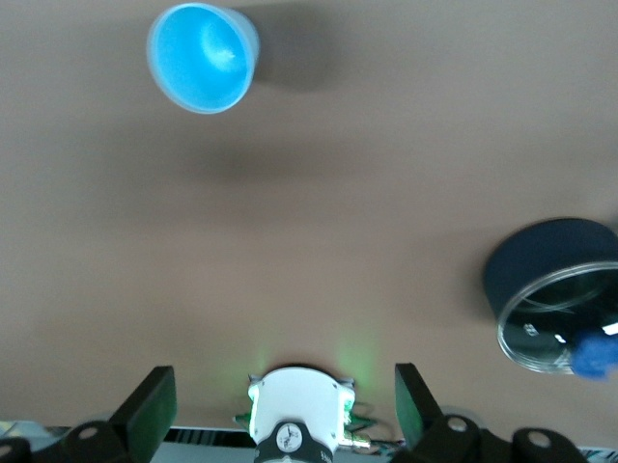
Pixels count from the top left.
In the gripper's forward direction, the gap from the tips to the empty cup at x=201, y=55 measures 20 centimeters.
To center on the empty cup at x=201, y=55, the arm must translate left.
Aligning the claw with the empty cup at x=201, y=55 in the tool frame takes 9 centimeters left and 20 centimeters up.
